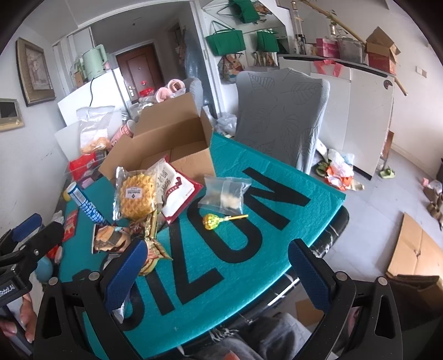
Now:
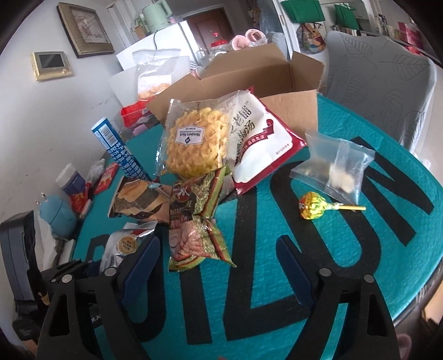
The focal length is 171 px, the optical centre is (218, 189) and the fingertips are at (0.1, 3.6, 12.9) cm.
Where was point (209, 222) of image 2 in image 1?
[154, 239]
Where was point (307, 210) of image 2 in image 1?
[207, 224]
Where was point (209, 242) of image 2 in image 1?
[156, 249]
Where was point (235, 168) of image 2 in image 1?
[163, 208]
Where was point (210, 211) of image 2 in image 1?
[153, 234]
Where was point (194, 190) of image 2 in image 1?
[143, 224]
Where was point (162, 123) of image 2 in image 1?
[111, 181]
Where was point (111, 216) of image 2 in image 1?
[94, 253]
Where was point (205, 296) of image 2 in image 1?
[163, 284]
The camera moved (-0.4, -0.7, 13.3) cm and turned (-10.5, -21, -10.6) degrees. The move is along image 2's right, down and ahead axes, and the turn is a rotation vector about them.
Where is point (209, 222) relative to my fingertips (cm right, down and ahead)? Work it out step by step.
Match in image 1: (154, 239)
Lens distortion: too large to triangulate
Estimated depth ~ 13.6 cm
Right of the camera = (x - centre x) * depth / focal length = (209 - 218) * 13.6 / 171 = -0.7 cm
Down from the camera = (y - centre y) * depth / focal length = (222 - 189) * 13.6 / 171 = 2.6 cm
From the fingertips = (right, down, depth) - fingertips = (-0.7, 2.6, 13.6) - (0.1, 3.6, 12.9) = (-0.8, -1.0, 0.7) cm
Between the fingers? maybe
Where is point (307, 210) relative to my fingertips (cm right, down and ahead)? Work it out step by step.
Match in image 1: (207, 224)
Lens distortion: too large to triangulate
Estimated depth ~ 14.3 cm
Right of the camera ~ 8.3 cm
Down from the camera ~ 2.0 cm
From the fingertips = (right, down, depth) - fingertips = (8.3, 2.0, 14.3) - (0.1, 3.6, 12.9) = (8.2, -1.6, 1.4) cm
Between the fingers? no
